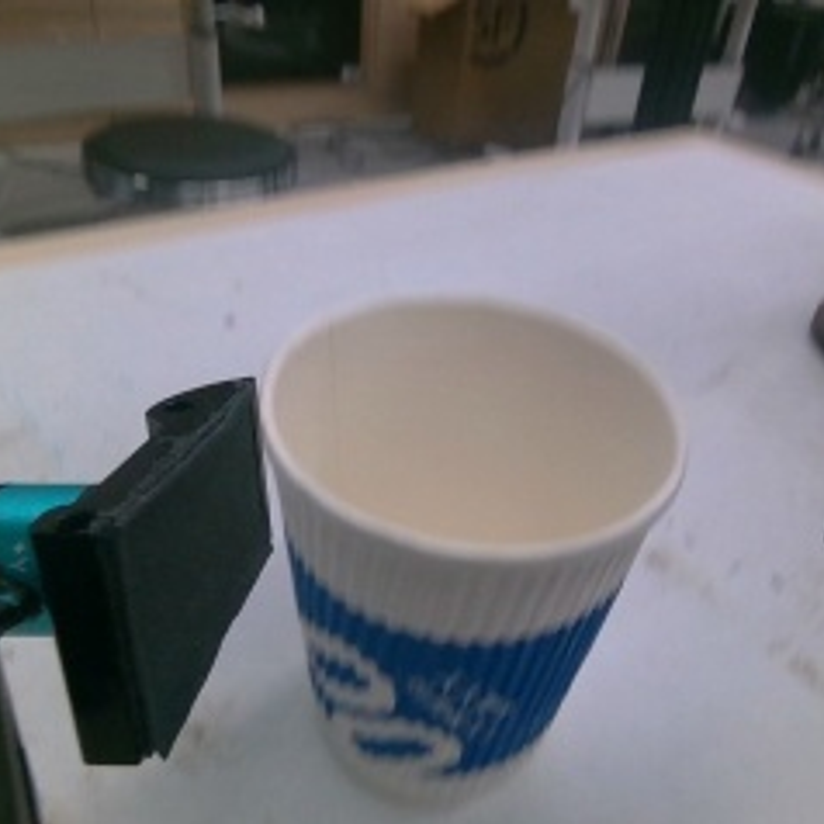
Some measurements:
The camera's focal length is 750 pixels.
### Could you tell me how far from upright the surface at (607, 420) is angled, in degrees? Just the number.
18

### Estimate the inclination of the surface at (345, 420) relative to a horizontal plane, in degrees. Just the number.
80

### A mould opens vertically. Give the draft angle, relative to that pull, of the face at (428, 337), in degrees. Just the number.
15

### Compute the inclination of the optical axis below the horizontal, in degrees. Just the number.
36

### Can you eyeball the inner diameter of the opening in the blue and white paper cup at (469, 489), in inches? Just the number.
2.8

